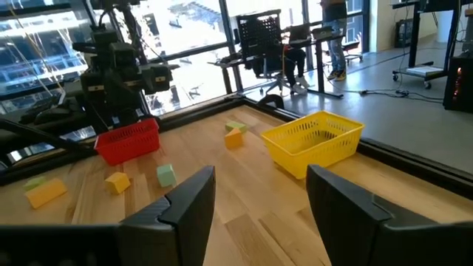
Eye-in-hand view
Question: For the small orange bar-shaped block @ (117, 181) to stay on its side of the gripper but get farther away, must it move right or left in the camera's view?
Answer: left

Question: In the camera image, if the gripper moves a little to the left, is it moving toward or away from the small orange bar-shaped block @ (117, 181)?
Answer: toward

